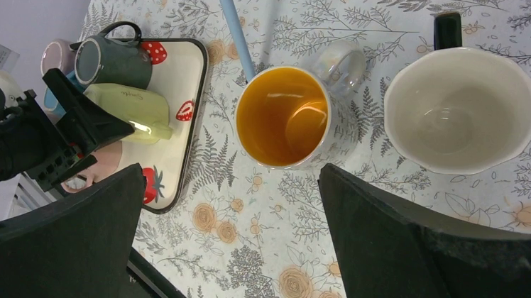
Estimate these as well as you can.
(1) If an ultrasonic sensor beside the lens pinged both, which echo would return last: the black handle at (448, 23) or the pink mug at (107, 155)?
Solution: the pink mug
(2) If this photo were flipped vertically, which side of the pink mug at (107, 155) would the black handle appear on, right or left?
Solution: right
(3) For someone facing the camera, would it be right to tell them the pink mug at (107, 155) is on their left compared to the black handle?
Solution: no
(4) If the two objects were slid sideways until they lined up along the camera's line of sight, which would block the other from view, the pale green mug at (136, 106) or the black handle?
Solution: the black handle
